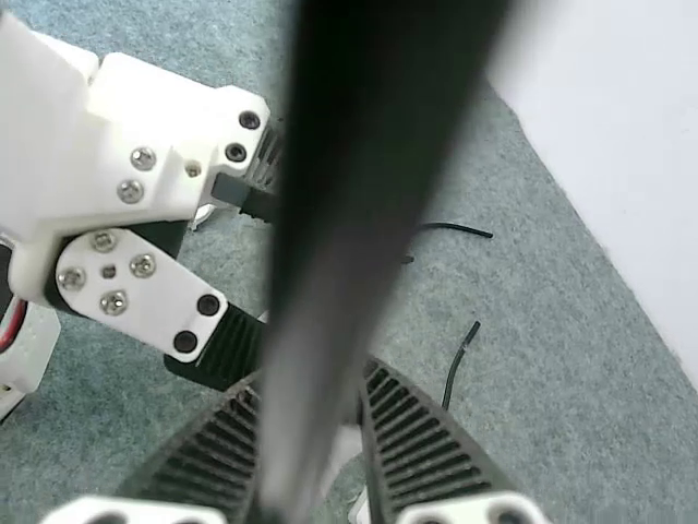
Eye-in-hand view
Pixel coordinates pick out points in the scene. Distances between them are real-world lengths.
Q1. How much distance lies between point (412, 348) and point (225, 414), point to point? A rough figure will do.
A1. 28cm.

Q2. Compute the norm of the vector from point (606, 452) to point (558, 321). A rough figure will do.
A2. 11cm.

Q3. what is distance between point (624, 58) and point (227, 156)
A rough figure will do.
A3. 47cm.

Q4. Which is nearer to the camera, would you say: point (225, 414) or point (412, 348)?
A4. Point (225, 414).

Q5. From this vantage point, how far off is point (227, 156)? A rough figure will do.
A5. 13cm.

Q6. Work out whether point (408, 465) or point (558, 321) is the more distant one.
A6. Point (558, 321).

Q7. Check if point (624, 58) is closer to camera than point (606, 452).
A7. No.

